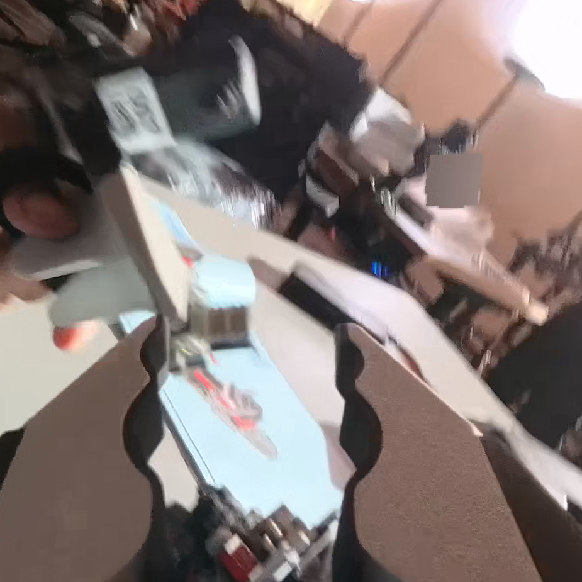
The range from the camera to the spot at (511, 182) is 4.38 metres.
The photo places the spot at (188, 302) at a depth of 0.18 metres.
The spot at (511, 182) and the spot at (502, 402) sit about 2.55 metres from each other.
